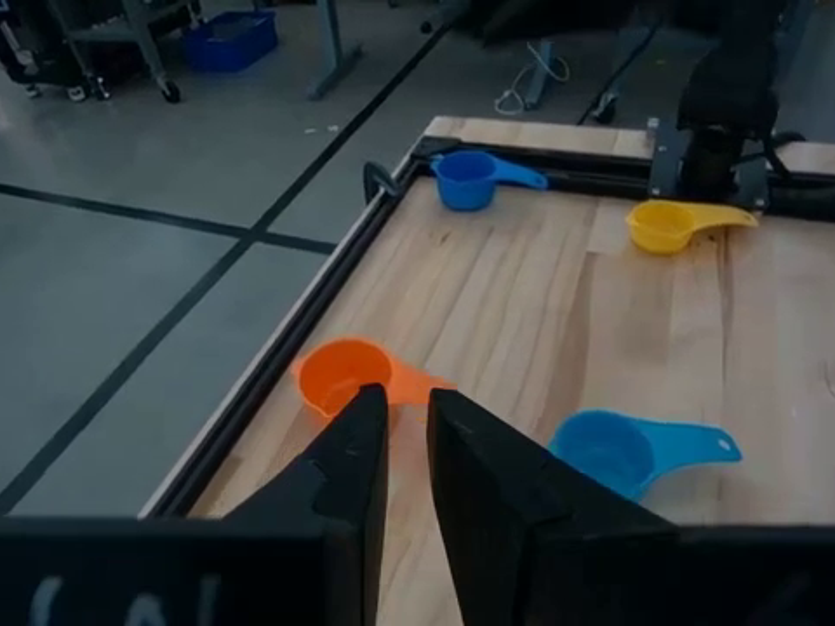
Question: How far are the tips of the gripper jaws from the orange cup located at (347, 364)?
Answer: 40.7cm

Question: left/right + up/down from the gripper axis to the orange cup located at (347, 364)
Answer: 2.7cm to the left; 16.0cm down

